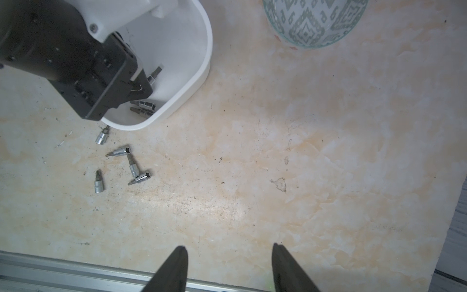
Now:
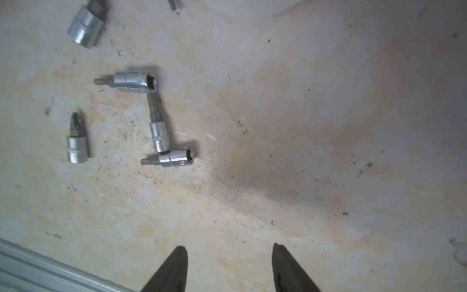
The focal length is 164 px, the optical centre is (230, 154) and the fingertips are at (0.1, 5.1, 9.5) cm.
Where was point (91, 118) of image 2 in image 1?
[104, 171]
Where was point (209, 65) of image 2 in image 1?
[148, 138]
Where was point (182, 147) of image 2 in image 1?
[144, 172]
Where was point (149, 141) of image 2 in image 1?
[130, 174]
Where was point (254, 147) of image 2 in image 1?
[174, 164]
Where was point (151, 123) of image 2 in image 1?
[130, 166]
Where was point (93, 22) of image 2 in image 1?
[104, 135]
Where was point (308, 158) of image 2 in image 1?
[197, 162]
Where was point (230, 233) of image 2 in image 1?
[177, 210]
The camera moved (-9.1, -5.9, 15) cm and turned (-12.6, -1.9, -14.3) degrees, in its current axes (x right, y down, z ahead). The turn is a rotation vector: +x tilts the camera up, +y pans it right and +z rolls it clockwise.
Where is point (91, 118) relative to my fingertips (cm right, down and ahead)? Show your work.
Same point in image 1: (104, 171)
Lens distortion: small
Corrected for the turn = (104, 171) rotated by (12.6, 1.9, 14.3) degrees = (114, 104)
Disparity in x = 114 − 91 = 23 px
Pixels from centre = 114 − 230 = -116 px
Depth = (focal length × move right − pixels from centre × move ahead) ÷ disparity = (164 × (-9.1) − (-116) × 15) ÷ 23 = (-1492.4 − (-1740)) ÷ 23 = 247.6 ÷ 23 = 10.8 cm
Right of the camera = (x − centre x) × depth ÷ focal length = (91 − 230) × 10.8 ÷ 164 = -9.2 cm
Down from the camera = (y − centre y) × depth ÷ focal length = (118 − 154) × 10.8 ÷ 164 = -2.4 cm
Offset = (right, down, depth) − fingertips = (-9.2, -2.4, 10.8) − (0.1, 5.1, 9.5) = (-9.3, -7.5, 1.3) cm
Between the fingers? no
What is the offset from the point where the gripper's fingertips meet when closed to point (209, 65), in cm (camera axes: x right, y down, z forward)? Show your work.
Same point in image 1: (148, 138)
Lens distortion: small
Corrected for the turn = (148, 138) rotated by (12.6, 1.9, 14.3) degrees = (161, 81)
Disparity in x = 161 − 209 = -48 px
Pixels from centre = 161 − 230 = -69 px
Depth = (focal length × move right − pixels from centre × move ahead) ÷ disparity = (164 × (-9.1) − (-69) × 15) ÷ (-48) = (-1492.4 − (-1035)) ÷ (-48) = -457.4 ÷ (-48) = 9.5 cm
Right of the camera ≈ -1.2 cm
Down from the camera ≈ -4.9 cm
Offset = (right, down, depth) − fingertips = (-1.2, -4.9, 9.5) − (0.1, 5.1, 9.5) = (-1.3, -10.0, 0.0) cm
Between the fingers? no
